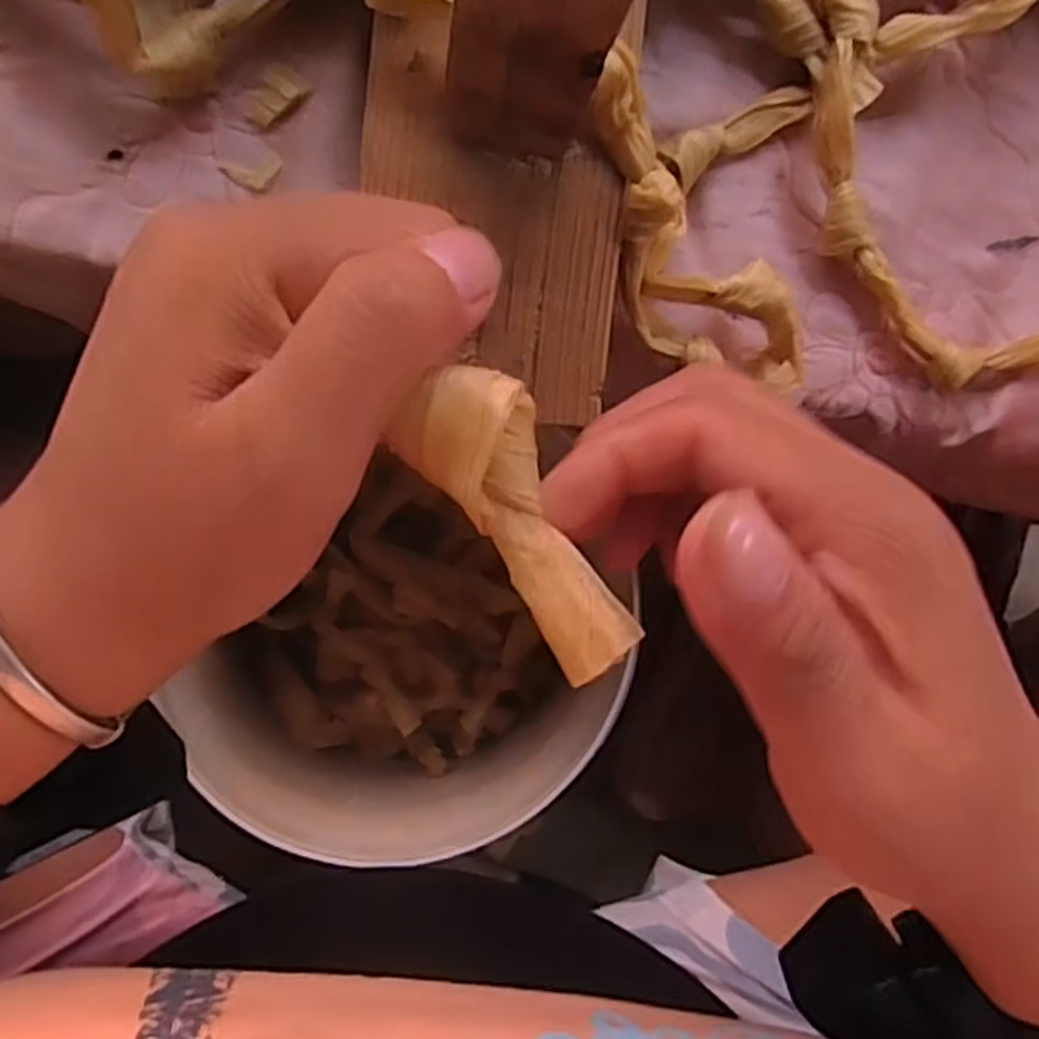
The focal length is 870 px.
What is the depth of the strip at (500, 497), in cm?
16.3
